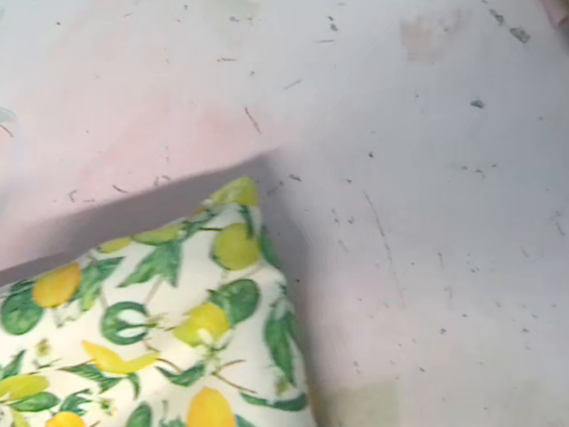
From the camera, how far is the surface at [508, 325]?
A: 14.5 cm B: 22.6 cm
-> B
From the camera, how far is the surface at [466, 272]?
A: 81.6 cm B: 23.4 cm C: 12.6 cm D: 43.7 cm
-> B
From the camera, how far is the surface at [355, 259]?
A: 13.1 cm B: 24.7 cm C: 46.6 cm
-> B
